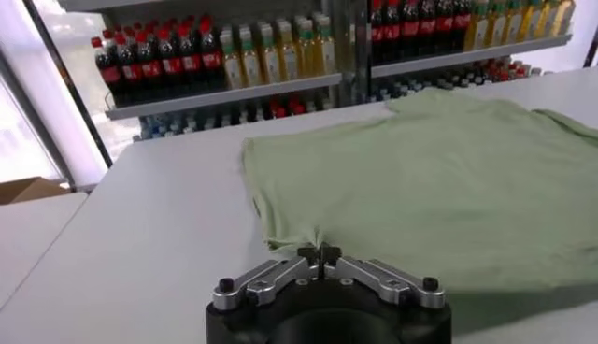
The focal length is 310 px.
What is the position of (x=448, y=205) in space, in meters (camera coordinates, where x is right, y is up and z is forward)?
(0.189, -0.035, 0.387)

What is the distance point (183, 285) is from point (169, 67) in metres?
0.96

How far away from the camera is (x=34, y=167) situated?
1.80 m

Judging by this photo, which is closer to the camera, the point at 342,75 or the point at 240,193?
the point at 240,193

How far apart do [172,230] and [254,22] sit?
3.407ft

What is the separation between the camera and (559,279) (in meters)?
0.28

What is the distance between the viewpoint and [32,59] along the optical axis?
1.53 metres

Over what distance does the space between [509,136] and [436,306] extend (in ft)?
1.57

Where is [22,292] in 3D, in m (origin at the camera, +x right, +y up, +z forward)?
(-0.318, -0.132, 0.352)

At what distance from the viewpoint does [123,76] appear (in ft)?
3.58

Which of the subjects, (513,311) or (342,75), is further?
(342,75)

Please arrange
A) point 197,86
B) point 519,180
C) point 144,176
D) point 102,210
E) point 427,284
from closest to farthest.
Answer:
point 427,284, point 519,180, point 102,210, point 144,176, point 197,86

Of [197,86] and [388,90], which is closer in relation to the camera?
[197,86]

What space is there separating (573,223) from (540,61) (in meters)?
1.90

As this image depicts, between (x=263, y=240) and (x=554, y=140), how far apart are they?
1.609ft

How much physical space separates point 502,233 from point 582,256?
0.222ft

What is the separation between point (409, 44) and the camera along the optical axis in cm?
119.8

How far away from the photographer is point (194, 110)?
1.36 meters

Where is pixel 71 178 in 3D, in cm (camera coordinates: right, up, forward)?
(-137.4, -0.6, 184.3)

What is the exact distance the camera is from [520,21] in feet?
3.96

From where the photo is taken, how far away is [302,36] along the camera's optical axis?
112.9 cm

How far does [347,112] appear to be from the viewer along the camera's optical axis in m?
0.68

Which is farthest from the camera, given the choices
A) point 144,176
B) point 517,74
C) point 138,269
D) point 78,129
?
point 78,129
